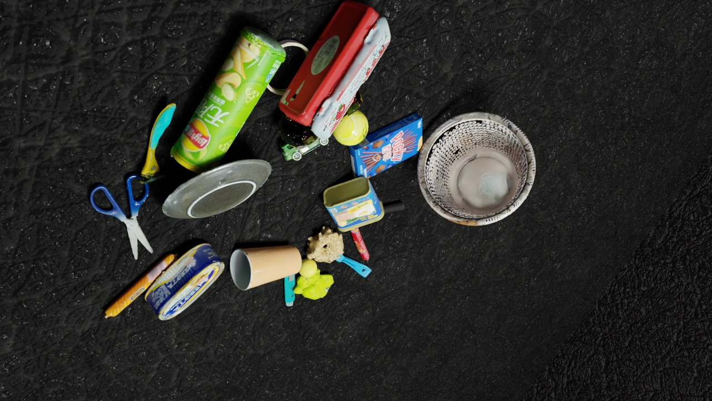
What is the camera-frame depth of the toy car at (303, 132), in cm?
83.8
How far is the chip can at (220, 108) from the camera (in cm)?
73.4
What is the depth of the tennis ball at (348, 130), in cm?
89.2
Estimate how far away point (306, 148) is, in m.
0.85
